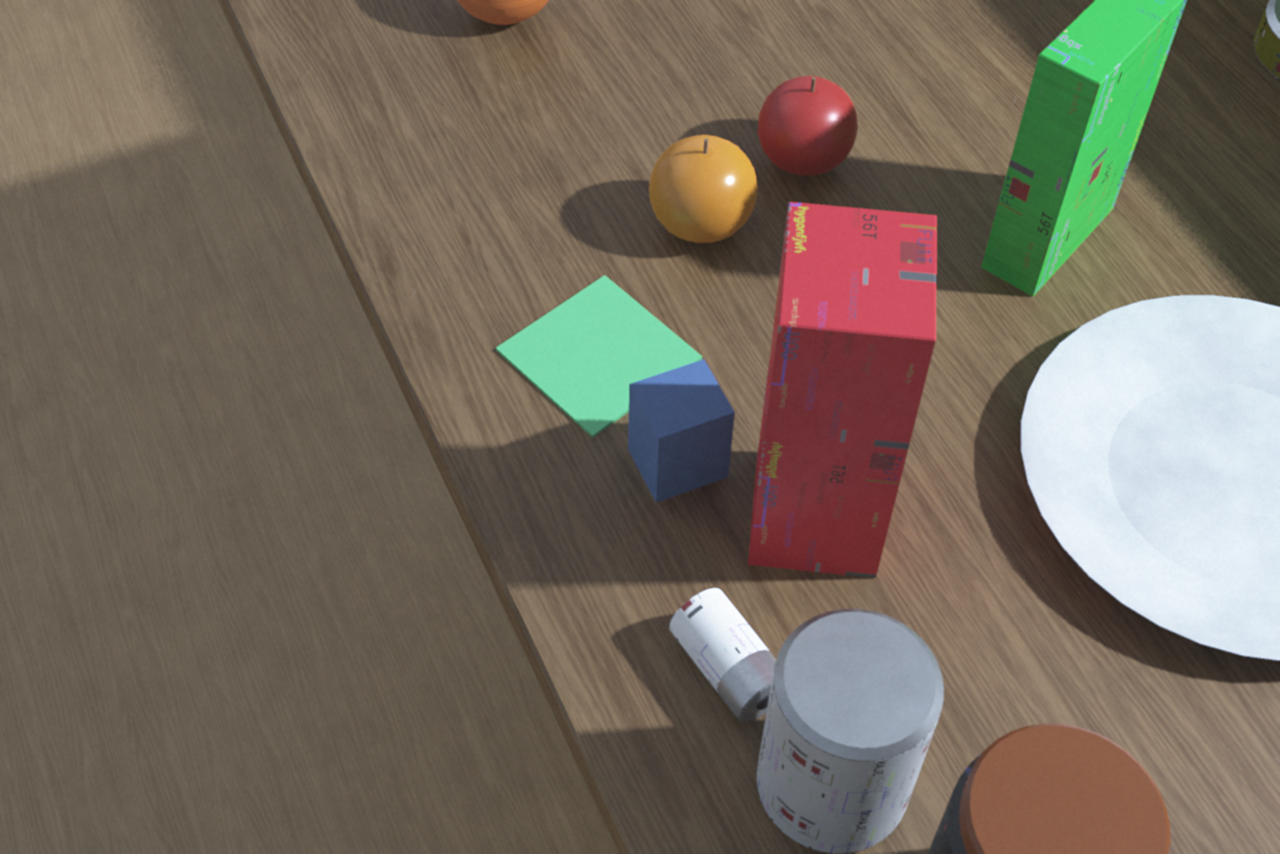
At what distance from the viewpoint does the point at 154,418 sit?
1662mm

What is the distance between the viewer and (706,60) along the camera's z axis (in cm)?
110.3

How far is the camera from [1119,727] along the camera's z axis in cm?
80.7

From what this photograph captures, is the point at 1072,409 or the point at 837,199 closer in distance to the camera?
the point at 1072,409

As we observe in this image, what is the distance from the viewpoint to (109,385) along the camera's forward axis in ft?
5.536

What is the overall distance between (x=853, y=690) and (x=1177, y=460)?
1.013 ft

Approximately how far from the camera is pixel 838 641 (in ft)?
2.327

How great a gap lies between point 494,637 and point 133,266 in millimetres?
630

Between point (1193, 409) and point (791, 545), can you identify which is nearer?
point (791, 545)

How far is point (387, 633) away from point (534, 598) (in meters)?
0.701

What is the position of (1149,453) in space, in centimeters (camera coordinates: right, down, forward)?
(28.6, 1.5, 90.4)

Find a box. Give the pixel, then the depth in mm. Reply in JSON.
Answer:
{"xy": [1078, 135], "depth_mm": 874}

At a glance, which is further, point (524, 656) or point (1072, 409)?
point (524, 656)

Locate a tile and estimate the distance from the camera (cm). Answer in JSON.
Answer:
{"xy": [595, 353], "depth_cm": 94.4}

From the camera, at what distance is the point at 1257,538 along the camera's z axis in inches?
34.30

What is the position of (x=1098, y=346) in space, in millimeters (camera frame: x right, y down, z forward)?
(266, -47, 934)

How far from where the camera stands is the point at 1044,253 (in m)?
0.948

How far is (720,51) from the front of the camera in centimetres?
110.9

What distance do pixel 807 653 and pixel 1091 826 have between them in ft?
0.457
